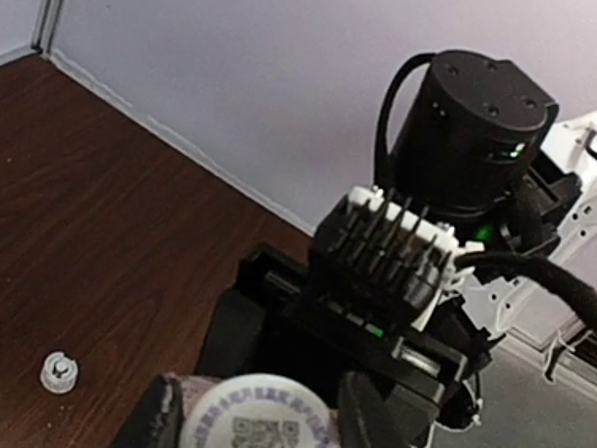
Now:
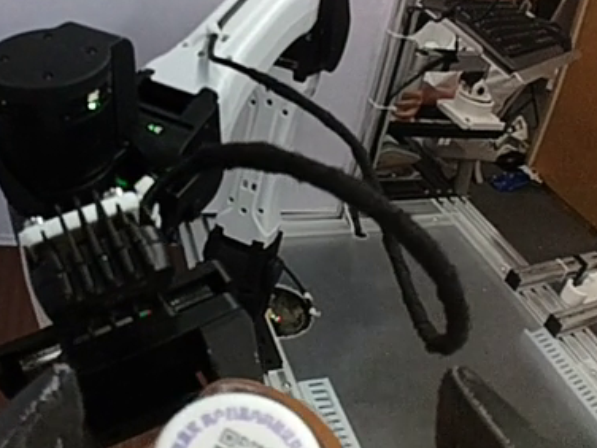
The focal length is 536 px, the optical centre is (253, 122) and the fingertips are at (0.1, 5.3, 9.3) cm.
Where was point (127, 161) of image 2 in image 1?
[500, 208]
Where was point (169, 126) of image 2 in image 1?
[537, 188]
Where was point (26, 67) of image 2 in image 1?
[473, 91]
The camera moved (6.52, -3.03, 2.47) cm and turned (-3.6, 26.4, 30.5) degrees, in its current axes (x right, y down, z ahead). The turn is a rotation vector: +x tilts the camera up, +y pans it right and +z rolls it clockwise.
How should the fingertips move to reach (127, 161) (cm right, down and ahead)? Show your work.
Same point in image 1: (500, 208)
Lens distortion: too large to triangulate
Depth ≈ 25.6 cm
Right of the camera ≈ -6.2 cm
Down from the camera ≈ 1.9 cm
From the fingertips = (right, down, depth) - fingertips = (-6.2, 1.9, 25.6) - (0.1, 5.3, 9.3) = (-6.3, -3.4, 16.3) cm
Between the fingers? no
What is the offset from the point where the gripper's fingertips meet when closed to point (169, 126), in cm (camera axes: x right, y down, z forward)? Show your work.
Same point in image 1: (537, 188)
Lens distortion: too large to triangulate
Depth ≈ 30.2 cm
Right of the camera = (x - centre x) · depth / focal length = (169 - 253) · 30.2 / 536 = -4.7 cm
Down from the camera = (y - centre y) · depth / focal length = (126 - 122) · 30.2 / 536 = 0.2 cm
From the fingertips = (right, down, depth) - fingertips = (-4.7, 0.2, 30.2) - (0.1, 5.3, 9.3) = (-4.8, -5.1, 20.9) cm
Between the fingers? no
